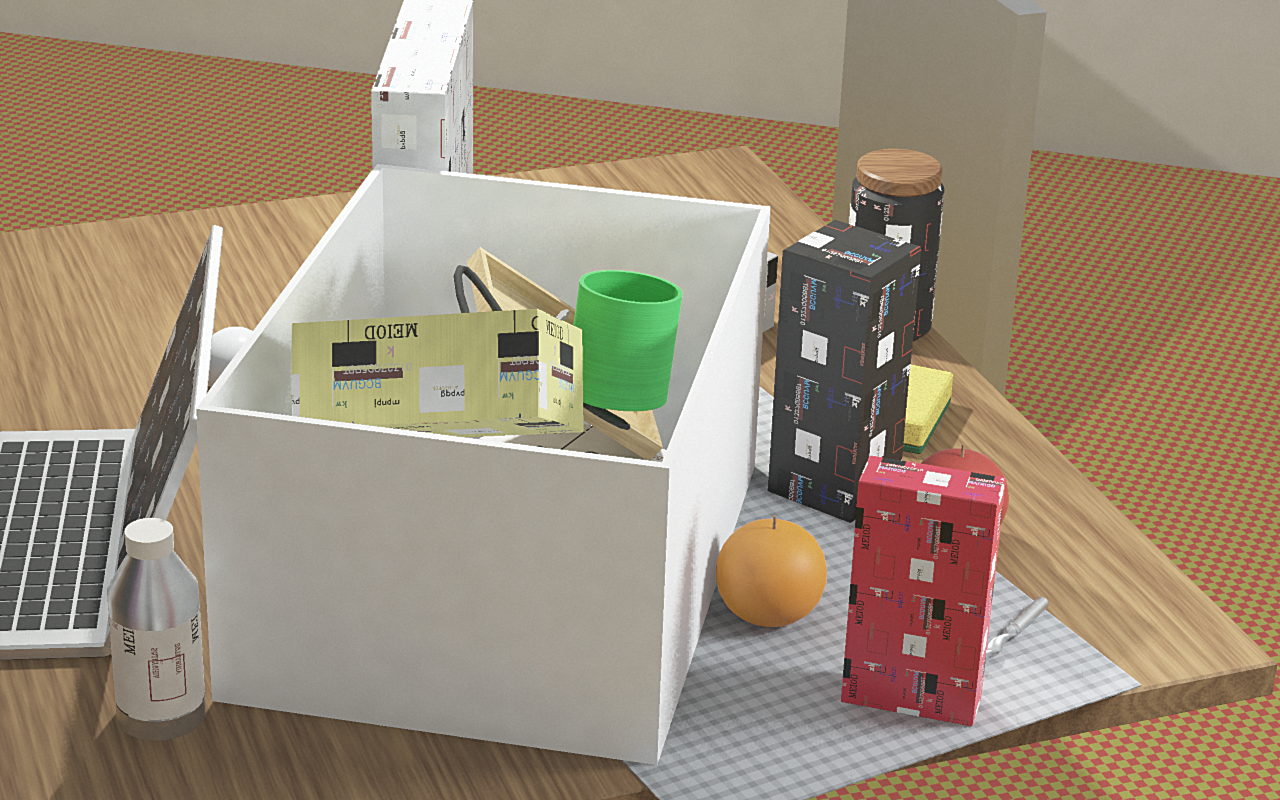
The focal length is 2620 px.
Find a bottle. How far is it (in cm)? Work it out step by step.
Position in the image: (155, 637)
Opposite edges: (148, 518), (162, 739)
Span in pixels = sqrt((162 - 148)**2 + (739 - 518)**2) = 221 px
Actual span ~ 14.9 cm
Distance from the camera = focal length * actual span / span in pixels = 2620 * 14.9 / 221 = 176.6 cm
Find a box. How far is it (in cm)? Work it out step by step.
Position in the image: (921, 589)
Opposite edges: (850, 582), (992, 598)
Span in pixels = sqrt((992 - 850)**2 + (598 - 582)**2) = 143 px
Actual span ~ 9.3 cm
Distance from the camera = focal length * actual span / span in pixels = 2620 * 9.3 / 143 = 170.4 cm
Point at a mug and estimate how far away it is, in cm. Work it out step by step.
Position in the image: (627, 338)
Opposite edges: (582, 335), (674, 348)
Span in pixels = sqrt((674 - 582)**2 + (348 - 335)**2) = 93 px
Actual span ~ 6.3 cm
Distance from the camera = focal length * actual span / span in pixels = 2620 * 6.3 / 93 = 177.5 cm
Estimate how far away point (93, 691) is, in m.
1.738
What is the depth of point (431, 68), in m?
2.015
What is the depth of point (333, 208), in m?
2.436
